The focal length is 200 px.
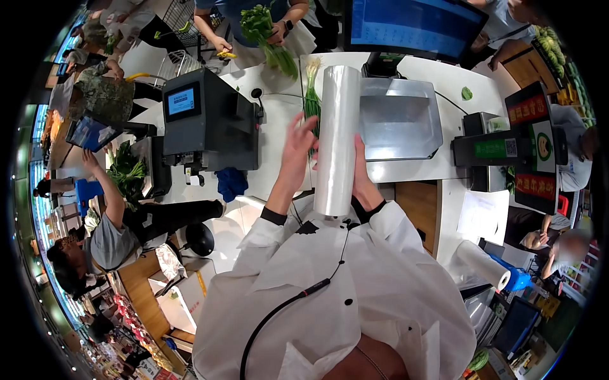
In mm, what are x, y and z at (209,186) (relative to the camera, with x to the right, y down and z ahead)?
(-451, -42, 817)

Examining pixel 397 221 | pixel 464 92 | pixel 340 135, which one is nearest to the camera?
pixel 340 135

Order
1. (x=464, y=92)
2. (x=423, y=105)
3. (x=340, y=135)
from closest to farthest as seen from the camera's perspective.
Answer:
(x=340, y=135) < (x=423, y=105) < (x=464, y=92)

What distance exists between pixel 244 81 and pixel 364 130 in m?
0.580

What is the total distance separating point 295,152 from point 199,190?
65.8 cm

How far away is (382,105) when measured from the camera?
0.578 metres

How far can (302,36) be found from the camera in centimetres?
70.9

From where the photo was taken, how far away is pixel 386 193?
5.223 ft

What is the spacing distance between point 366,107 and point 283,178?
0.400 meters

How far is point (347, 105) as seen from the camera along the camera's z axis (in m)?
0.349

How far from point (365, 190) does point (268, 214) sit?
22.2cm

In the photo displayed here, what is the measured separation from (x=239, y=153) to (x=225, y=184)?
15.5 cm

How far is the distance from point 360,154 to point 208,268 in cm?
179.8

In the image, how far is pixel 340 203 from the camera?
399mm

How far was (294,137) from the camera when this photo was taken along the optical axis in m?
0.416

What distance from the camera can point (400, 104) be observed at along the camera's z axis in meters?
0.568

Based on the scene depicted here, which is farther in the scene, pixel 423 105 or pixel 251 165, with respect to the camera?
pixel 251 165

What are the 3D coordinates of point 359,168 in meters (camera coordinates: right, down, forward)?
(0.107, -0.056, 0.397)

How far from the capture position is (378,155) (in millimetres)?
615

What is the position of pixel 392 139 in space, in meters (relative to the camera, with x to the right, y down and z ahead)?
(0.285, -0.191, 0.600)

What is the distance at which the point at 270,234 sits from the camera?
41.0 centimetres

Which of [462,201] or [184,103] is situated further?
[462,201]
